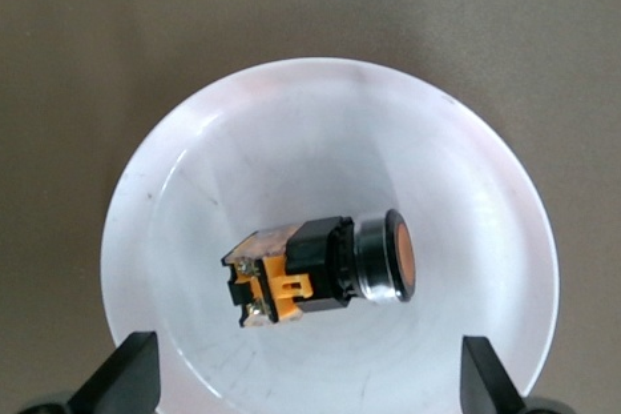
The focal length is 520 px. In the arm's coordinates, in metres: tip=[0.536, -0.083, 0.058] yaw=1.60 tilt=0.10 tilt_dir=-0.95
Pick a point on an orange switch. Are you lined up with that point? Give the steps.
Orange switch: pixel (319, 268)
Where the gripper would land: (324, 312)
Gap right in the picture ≈ -0.001 m
Gap up in the picture ≈ 0.018 m
Picture right, in the arm's axes = (cos(yaw), sin(yaw)) = (cos(1.60), sin(1.60)) = (-0.029, 1.000)
Picture up, in the arm's axes = (-sin(yaw), cos(yaw)) = (-1.000, -0.029)
Move = gap right × picture right + gap up × picture up = -0.001 × (-0.029, 1.000) + 0.018 × (-1.000, -0.029) = (-0.018, -0.002) m
Goal = tip + move = (0.536, -0.083) + (-0.018, -0.002) = (0.518, -0.085) m
Length of the move = √((-0.018)² + (-0.002)²) = 0.018 m
Lined up (within 0.02 m)? 0.018 < 0.02, so yes
